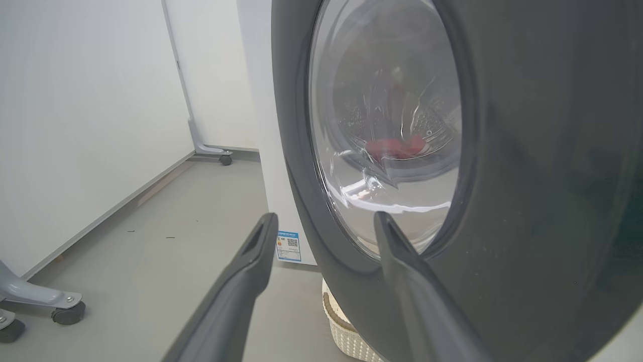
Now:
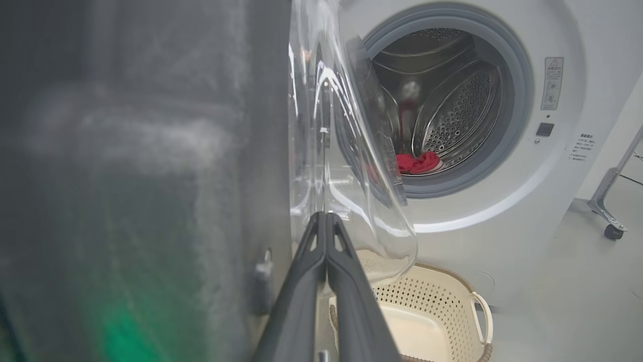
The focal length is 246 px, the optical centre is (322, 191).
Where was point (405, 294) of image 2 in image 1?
hidden
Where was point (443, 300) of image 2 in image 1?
hidden
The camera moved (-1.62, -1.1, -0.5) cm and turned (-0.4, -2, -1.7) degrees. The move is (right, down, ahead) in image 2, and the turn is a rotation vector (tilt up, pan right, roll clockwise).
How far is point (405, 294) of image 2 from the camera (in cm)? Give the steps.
Match in image 1: hidden, so can't triangulate
Depth by eye ≈ 54.6 cm
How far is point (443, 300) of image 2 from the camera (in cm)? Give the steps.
Match in image 1: hidden, so can't triangulate
Depth by eye ≈ 51.0 cm
